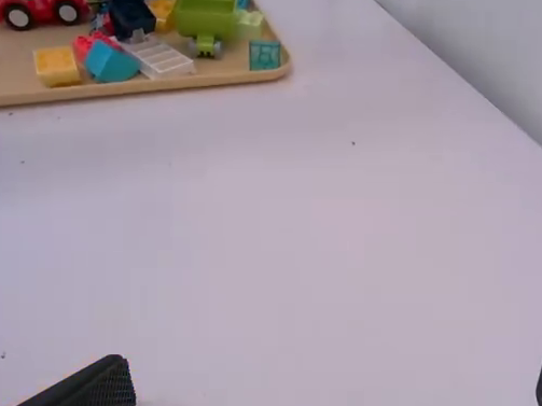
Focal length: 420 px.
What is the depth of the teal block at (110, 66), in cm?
39.7
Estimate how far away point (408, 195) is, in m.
0.341
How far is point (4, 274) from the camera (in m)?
0.255
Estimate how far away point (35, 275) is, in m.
0.256
